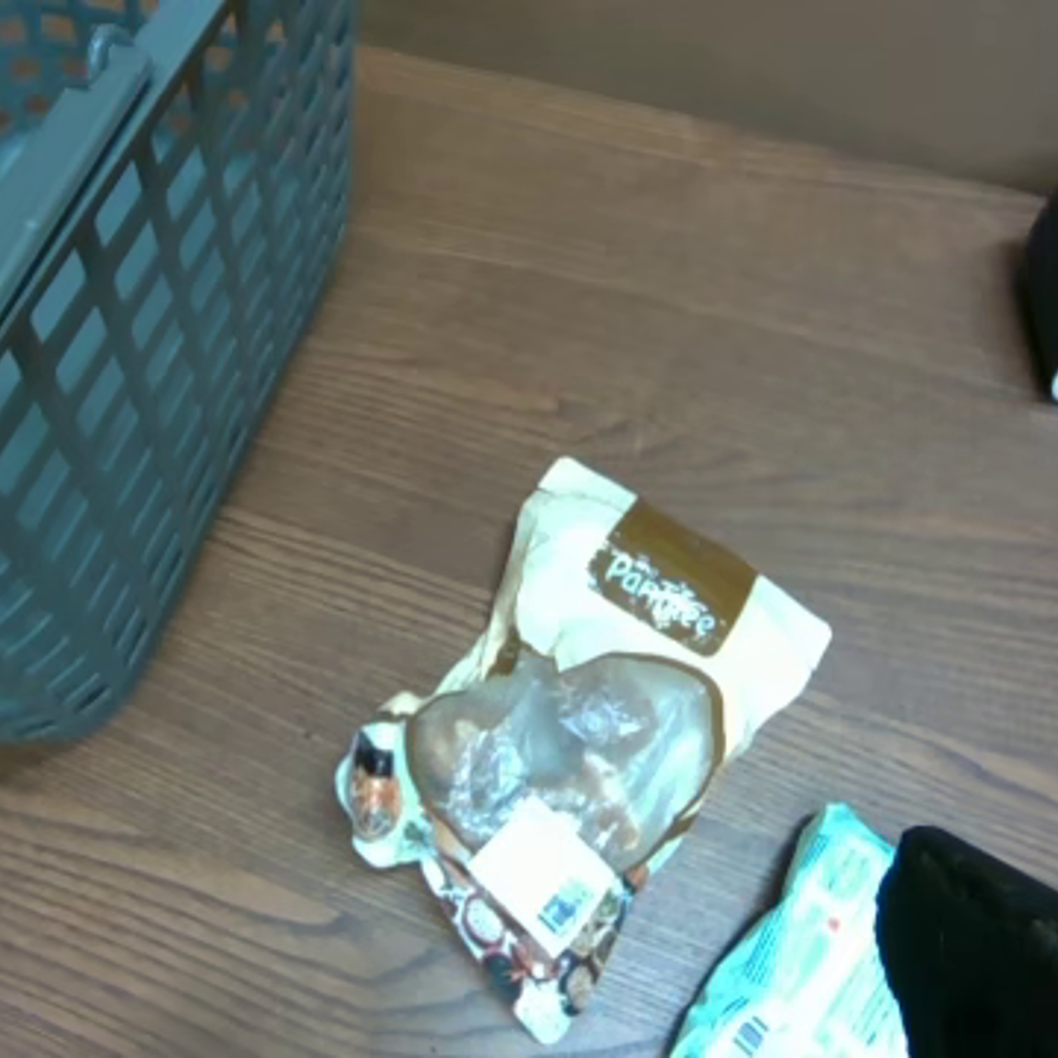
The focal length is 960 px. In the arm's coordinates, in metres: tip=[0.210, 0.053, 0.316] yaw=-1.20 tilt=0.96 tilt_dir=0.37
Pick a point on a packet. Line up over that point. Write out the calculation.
Packet: pixel (518, 783)
Where the gripper would land: (409, 1011)
Error right in the image: about 0.043 m
Error up in the image: about 0.082 m
Image right, in the arm's axes = (cos(yaw), sin(yaw)) = (cos(-1.20), sin(-1.20)) = (0.362, -0.932)
Image up, in the arm's axes = (-sin(yaw), cos(yaw)) = (0.932, 0.362)
Move = error right * image right + error up * image up = 0.043 * (0.362, -0.932) + 0.082 * (0.932, 0.362) = (0.092, -0.010) m
Target = tip + move = (0.210, 0.053) + (0.092, -0.010) = (0.302, 0.043) m
Distance to move = sqrt(0.092^2 + (-0.010)^2) = 0.093 m
Lined up before the move (within 0.02 m)? 0.093 >= 0.02, so no
